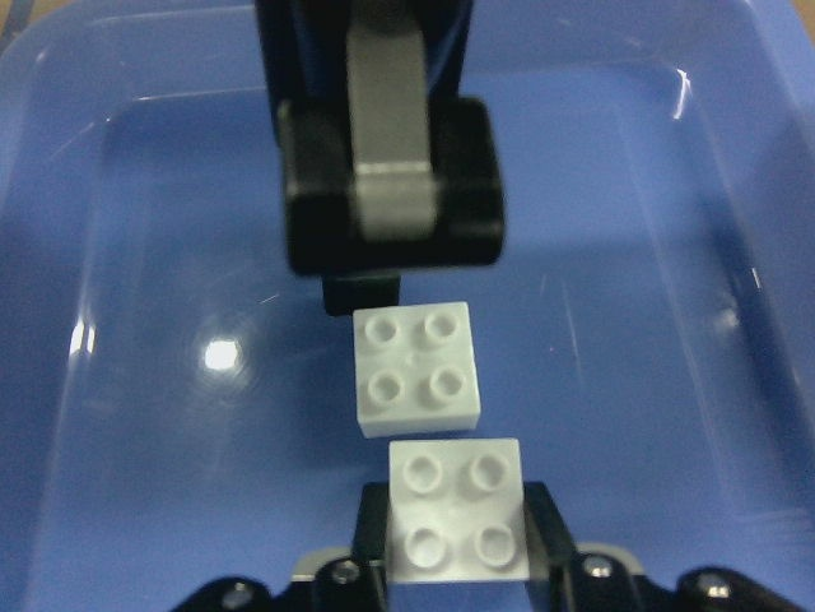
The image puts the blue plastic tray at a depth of 175 millimeters.
